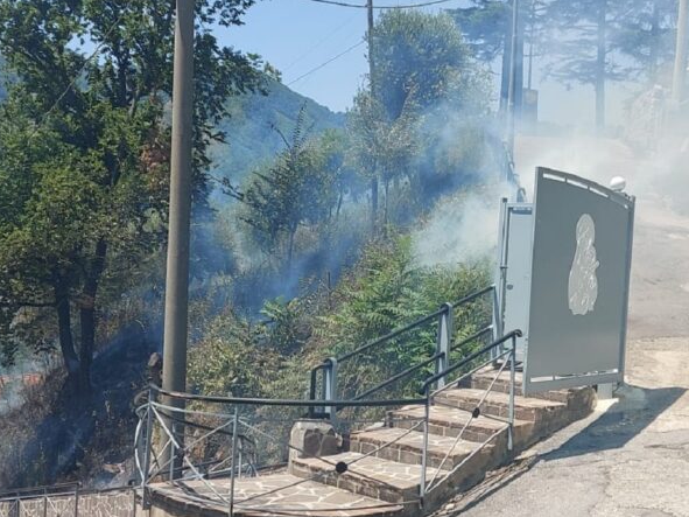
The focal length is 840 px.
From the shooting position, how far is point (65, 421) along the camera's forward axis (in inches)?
876

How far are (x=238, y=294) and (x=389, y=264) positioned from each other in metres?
9.49

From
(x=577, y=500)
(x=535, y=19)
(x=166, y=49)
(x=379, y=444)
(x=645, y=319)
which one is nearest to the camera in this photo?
(x=577, y=500)

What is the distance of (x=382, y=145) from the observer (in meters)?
22.9

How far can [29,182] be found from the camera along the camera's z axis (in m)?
20.3

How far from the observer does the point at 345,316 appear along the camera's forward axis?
14.2 metres

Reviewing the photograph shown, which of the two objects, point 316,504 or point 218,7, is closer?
point 316,504

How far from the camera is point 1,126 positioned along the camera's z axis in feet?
71.9

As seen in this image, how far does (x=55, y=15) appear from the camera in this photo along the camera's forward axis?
21.6 meters

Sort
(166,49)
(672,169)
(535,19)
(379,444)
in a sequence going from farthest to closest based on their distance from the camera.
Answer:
(535,19), (672,169), (166,49), (379,444)

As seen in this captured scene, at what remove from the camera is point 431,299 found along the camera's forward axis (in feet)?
42.5

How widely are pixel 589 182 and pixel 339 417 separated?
18.5ft

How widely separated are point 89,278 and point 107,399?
3295 millimetres

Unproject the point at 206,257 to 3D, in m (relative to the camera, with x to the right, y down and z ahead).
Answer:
(-4.26, -0.04, 26.39)

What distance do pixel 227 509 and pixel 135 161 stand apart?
15.5 meters

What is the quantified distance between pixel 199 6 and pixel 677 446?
17578 mm

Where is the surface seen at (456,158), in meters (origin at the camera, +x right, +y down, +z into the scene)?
(2.93, -2.62, 21.95)

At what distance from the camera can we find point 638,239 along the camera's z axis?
57.1 ft

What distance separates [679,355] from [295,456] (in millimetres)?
5347

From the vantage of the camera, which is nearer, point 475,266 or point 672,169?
point 475,266

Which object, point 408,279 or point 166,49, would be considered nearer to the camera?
point 408,279

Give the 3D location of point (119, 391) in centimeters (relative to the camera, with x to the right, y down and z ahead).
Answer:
(-591, 349, 2254)

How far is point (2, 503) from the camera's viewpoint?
17.0 m
